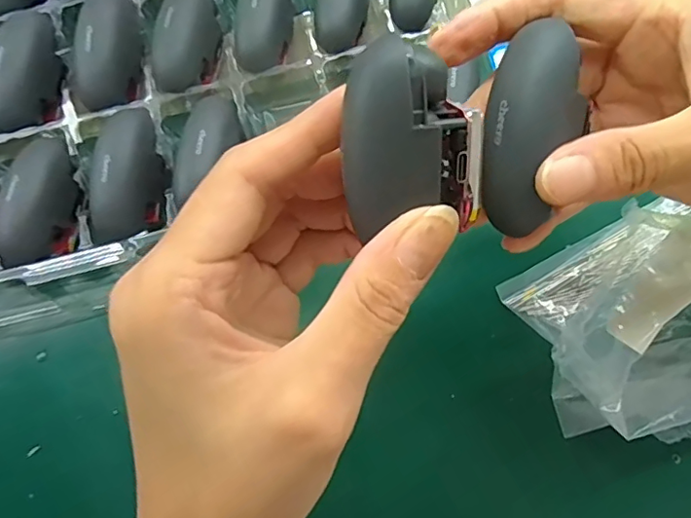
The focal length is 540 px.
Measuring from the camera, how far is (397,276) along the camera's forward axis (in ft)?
0.469

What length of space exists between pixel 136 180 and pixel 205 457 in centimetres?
18.1

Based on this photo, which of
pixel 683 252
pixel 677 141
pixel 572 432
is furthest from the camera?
pixel 572 432

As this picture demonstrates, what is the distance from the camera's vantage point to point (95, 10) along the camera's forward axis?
0.293m

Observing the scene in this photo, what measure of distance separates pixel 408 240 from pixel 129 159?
0.624ft

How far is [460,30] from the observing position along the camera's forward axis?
0.526ft

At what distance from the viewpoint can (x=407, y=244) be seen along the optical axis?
0.468 feet

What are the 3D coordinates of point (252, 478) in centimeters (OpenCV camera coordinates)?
(-2.1, 5.2, 13.9)

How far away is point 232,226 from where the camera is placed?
5.85 inches

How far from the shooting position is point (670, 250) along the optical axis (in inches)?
8.67

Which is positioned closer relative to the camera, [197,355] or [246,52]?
[197,355]

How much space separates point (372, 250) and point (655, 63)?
110 millimetres

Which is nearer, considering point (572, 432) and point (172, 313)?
point (172, 313)

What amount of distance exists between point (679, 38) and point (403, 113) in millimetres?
92

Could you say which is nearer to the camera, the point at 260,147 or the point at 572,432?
the point at 260,147

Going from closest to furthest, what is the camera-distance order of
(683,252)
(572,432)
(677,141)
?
(677,141) → (683,252) → (572,432)

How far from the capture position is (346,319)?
14.0 cm

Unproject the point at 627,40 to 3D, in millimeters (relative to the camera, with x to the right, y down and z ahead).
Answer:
(89, -69, 157)

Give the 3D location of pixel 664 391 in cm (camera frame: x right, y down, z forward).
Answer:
(15.5, 6.5, 25.1)

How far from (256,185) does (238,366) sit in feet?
0.156

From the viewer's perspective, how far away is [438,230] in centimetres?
14.3

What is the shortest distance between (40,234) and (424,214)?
0.219 m

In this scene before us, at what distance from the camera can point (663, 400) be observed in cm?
25.0
